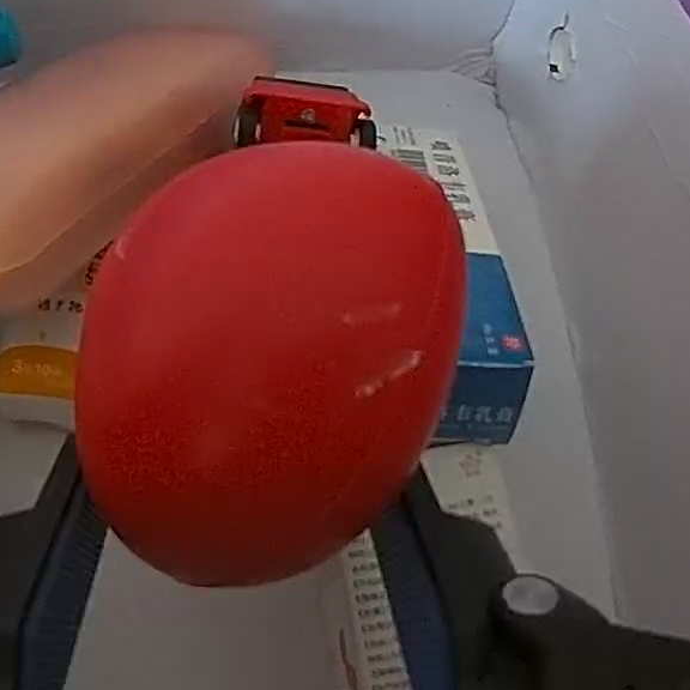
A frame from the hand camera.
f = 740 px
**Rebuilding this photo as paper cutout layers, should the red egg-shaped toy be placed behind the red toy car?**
No

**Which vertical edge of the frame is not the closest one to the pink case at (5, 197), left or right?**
Right

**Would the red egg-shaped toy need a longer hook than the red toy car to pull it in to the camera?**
No

